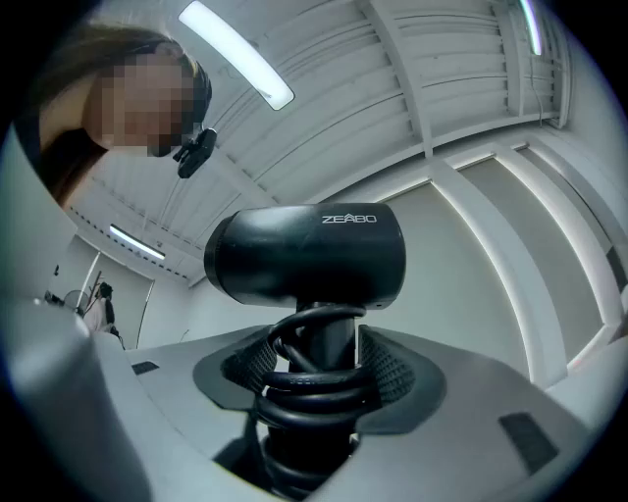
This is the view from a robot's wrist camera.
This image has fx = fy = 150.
Pixel (263, 146) is at a depth of 1.3 meters.
A straight line from the hair dryer at (306, 254) to pixel (212, 191) would be 2.2 meters long.
Weighing pixel (212, 191) against pixel (335, 253) for camera distance, the nearer is pixel (335, 253).
Measured in 3D, the distance from pixel (181, 257) to pixel (241, 142) is 3.0 meters.
The hair dryer at (306, 254) sits 0.1 meters from the camera.
Out of pixel (371, 135) and pixel (181, 257), the one further from the camera is pixel (181, 257).
The distance from pixel (371, 135) to pixel (335, 253) is 1.8 meters.
